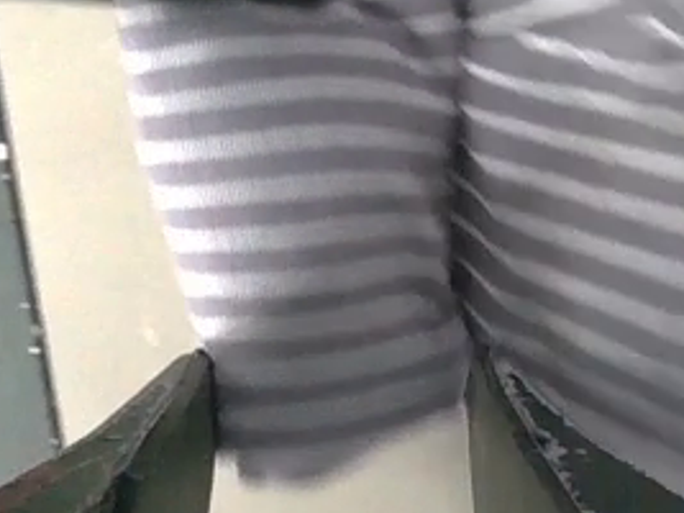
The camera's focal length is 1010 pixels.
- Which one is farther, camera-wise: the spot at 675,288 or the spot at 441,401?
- the spot at 441,401
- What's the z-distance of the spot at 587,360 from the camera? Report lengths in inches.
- approx. 6 in
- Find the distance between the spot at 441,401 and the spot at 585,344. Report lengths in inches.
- approx. 1 in
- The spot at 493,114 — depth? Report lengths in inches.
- approx. 6 in
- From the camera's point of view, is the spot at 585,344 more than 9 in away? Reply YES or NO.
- NO
